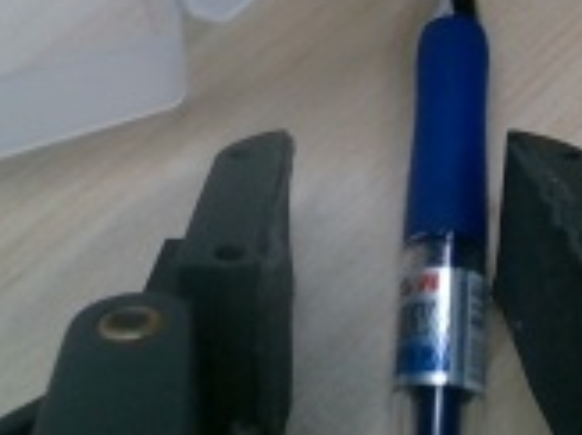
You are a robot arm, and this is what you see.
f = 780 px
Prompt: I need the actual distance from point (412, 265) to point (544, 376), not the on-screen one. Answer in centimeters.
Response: 2.1 centimeters

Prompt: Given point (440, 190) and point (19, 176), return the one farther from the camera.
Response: point (19, 176)

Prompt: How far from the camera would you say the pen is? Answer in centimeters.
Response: 9.5 centimeters

